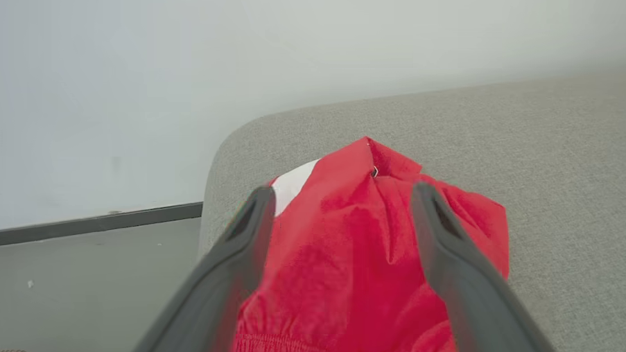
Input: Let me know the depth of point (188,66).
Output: Looks like 51.9 centimeters.
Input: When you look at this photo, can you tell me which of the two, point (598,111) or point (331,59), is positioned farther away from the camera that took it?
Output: Point (331,59), it's more distant.
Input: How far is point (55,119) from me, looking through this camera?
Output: Close to 57.8 centimeters.
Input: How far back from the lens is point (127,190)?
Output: 72.7 centimeters.
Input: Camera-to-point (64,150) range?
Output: Close to 63.3 centimeters.
